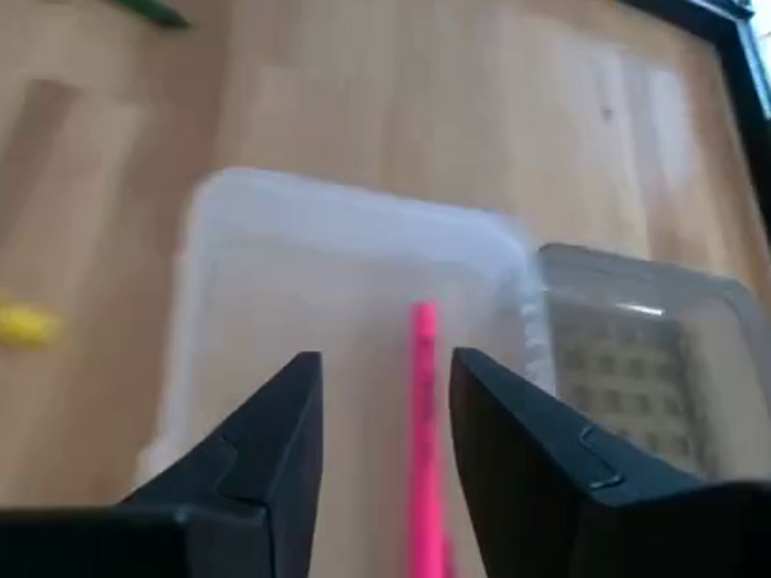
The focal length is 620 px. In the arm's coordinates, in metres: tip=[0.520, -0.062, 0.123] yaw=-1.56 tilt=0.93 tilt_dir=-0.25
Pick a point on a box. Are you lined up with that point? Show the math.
Box: at (274, 288)
Going straight down, the gripper lands at: (242, 488)
Offset right in the picture ≈ 0.007 m
Offset up in the picture ≈ 0.073 m
Picture right, in the arm's axes = (cos(yaw), sin(yaw)) = (cos(-1.56), sin(-1.56)) = (0.011, -1.000)
Picture up, in the arm's axes = (-sin(yaw), cos(yaw)) = (1.000, 0.011)
Move = offset right * picture right + offset up * picture up = 0.007 * (0.011, -1.000) + 0.073 * (1.000, 0.011) = (0.073, -0.006) m
Goal = tip + move = (0.520, -0.062) + (0.073, -0.006) = (0.593, -0.068) m
Distance to move = sqrt(0.073^2 + (-0.006)^2) = 0.073 m
Lined up (within 0.02 m)? 0.073 >= 0.02, so no
